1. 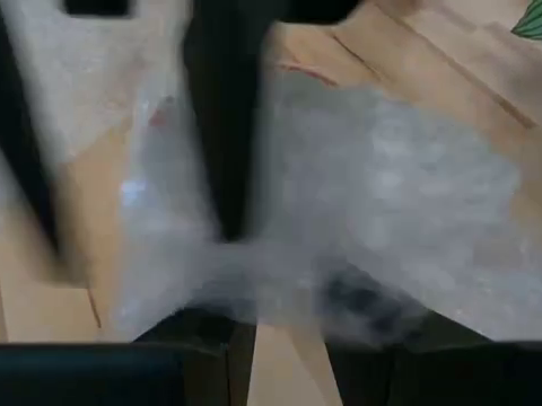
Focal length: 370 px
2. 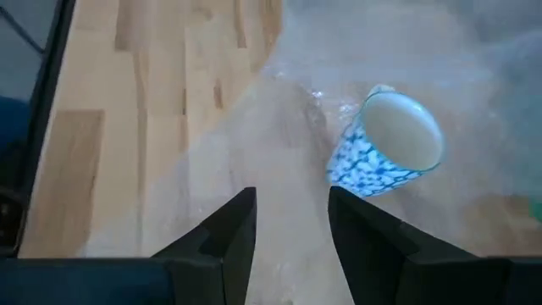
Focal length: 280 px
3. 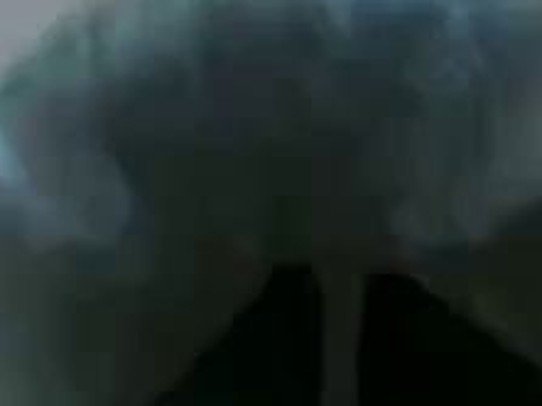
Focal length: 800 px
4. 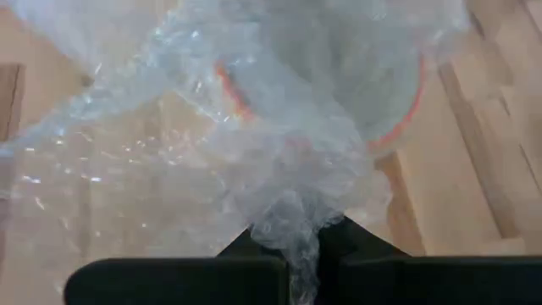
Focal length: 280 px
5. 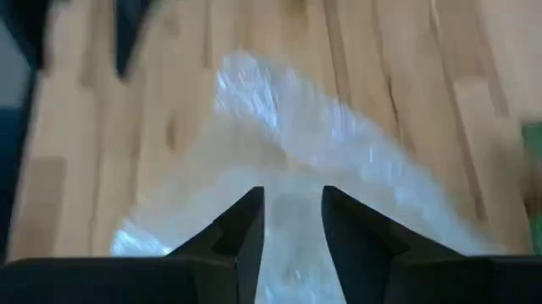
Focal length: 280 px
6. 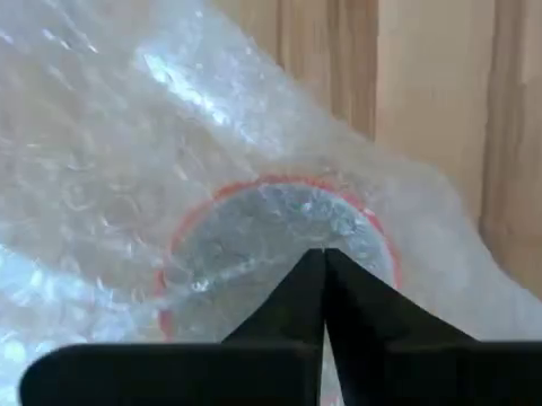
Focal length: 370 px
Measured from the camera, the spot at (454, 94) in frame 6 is twenty-two centimetres away.
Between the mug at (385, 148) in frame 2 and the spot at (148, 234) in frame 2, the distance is twenty-three centimetres.
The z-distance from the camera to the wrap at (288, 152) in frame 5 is thirty-three centimetres.
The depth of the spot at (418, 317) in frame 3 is nine centimetres.
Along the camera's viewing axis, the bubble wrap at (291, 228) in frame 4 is seven centimetres out.
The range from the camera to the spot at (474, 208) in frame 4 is twenty-two centimetres.
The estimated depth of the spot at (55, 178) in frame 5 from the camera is thirty-two centimetres.
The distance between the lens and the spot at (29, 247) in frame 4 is sixteen centimetres.
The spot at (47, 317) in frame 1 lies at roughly twenty centimetres from the camera.
